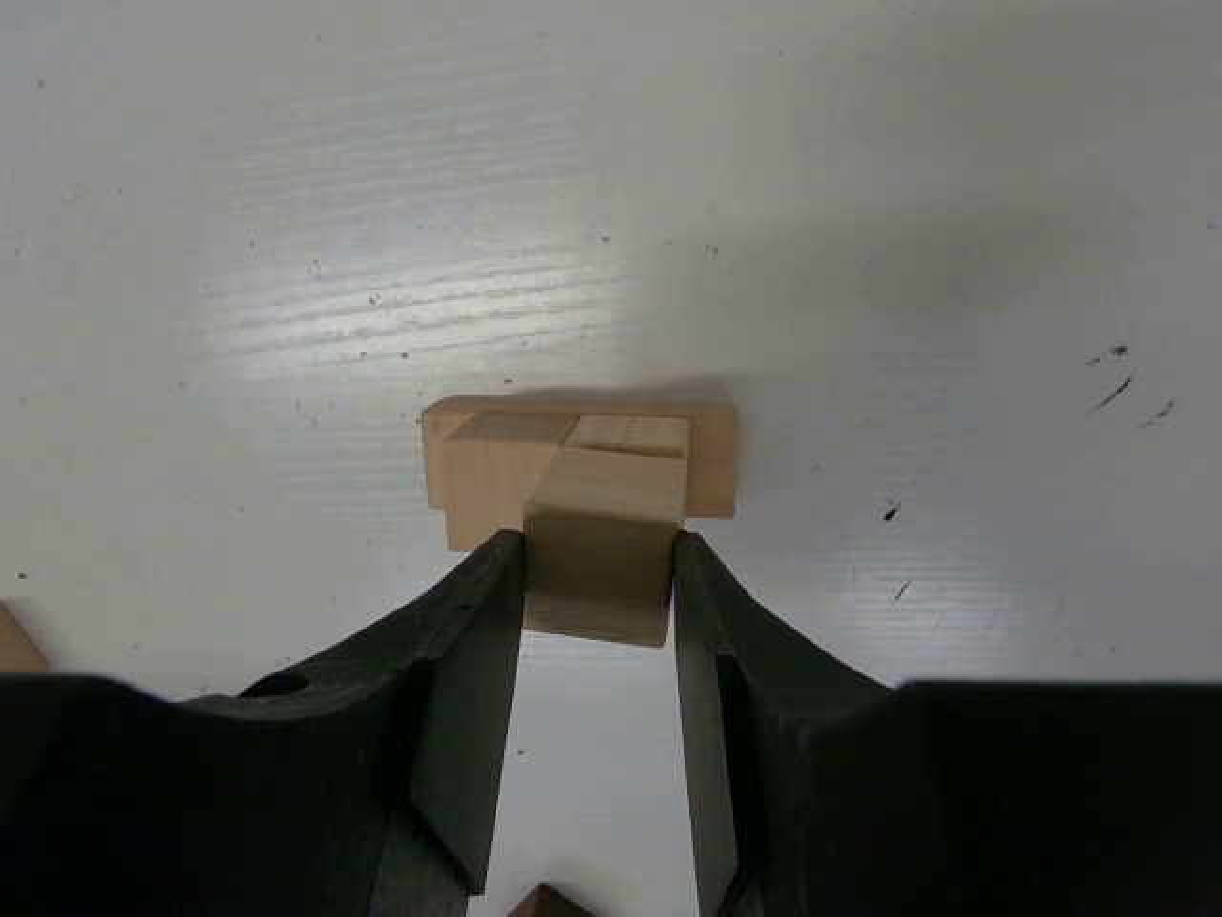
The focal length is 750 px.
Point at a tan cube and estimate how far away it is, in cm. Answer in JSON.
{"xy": [604, 511], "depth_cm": 14.4}
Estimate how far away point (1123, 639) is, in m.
0.23
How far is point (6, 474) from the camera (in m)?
0.25
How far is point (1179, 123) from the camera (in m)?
0.18
